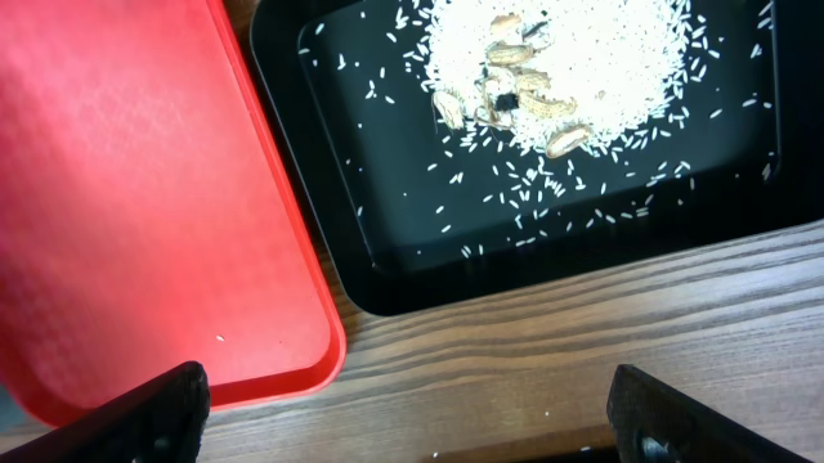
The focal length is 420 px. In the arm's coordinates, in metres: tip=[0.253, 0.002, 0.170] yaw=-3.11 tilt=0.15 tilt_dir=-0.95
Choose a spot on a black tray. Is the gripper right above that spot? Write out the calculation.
Black tray: at (404, 270)
Where the gripper would land: (434, 203)
Error right in the image ≈ -0.019 m
Error up in the image ≈ -0.047 m
Image right, in the arm's axes = (cos(yaw), sin(yaw)) = (cos(-3.11), sin(-3.11)) = (-1.000, -0.032)
Image up, in the arm's axes = (-sin(yaw), cos(yaw)) = (0.032, -1.000)
Move = error right * image right + error up * image up = -0.019 * (-1.000, -0.032) + (-0.047) * (0.032, -1.000) = (0.017, 0.048) m
New position = tip + move = (0.253, 0.002) + (0.017, 0.048) = (0.270, 0.050) m
Length of the move = sqrt(0.017^2 + 0.048^2) = 0.051 m
Lined up (within 0.02 m)? 0.051 >= 0.02, so no
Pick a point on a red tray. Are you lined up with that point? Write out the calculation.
Red tray: at (161, 275)
Where the gripper would land: (434, 203)
Error right in the image ≈ -0.197 m
Error up in the image ≈ -0.061 m
Image right, in the arm's axes = (cos(yaw), sin(yaw)) = (cos(-3.11), sin(-3.11)) = (-1.000, -0.032)
Image up, in the arm's axes = (-sin(yaw), cos(yaw)) = (0.032, -1.000)
Move = error right * image right + error up * image up = -0.197 * (-1.000, -0.032) + (-0.061) * (0.032, -1.000) = (0.195, 0.067) m
New position = tip + move = (0.253, 0.002) + (0.195, 0.067) = (0.448, 0.069) m
Length of the move = sqrt(0.195^2 + 0.067^2) = 0.206 m
Lined up (within 0.02 m)? 0.206 >= 0.02, so no
